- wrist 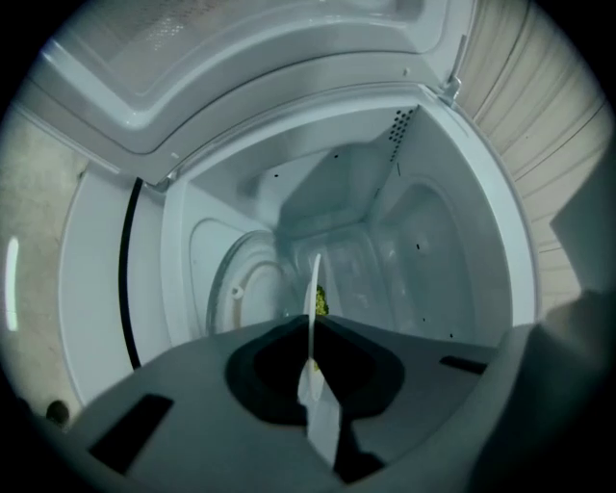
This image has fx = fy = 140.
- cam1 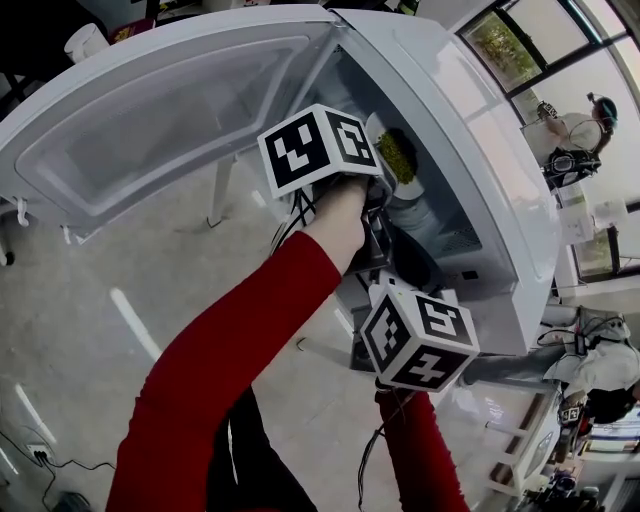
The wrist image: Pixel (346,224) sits 270 mm from the camera.
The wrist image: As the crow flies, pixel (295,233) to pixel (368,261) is 152 mm.
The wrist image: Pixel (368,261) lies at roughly 270 mm from the camera.
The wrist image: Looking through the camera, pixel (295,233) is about 273 mm away.
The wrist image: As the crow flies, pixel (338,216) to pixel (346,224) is 33 mm.
